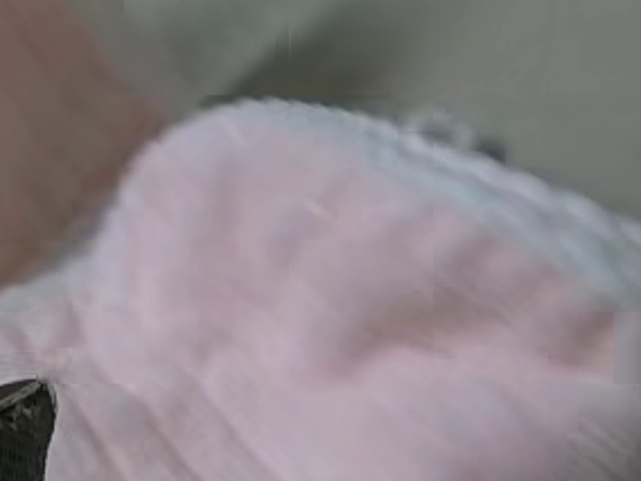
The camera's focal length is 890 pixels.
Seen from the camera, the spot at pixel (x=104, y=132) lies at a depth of 0.257 m.
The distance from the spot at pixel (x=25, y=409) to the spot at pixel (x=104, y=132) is 0.173 m.
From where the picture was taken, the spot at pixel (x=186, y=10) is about 0.325 m away.
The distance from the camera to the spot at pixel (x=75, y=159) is 0.253 m.
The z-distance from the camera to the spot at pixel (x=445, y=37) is 0.253 m.
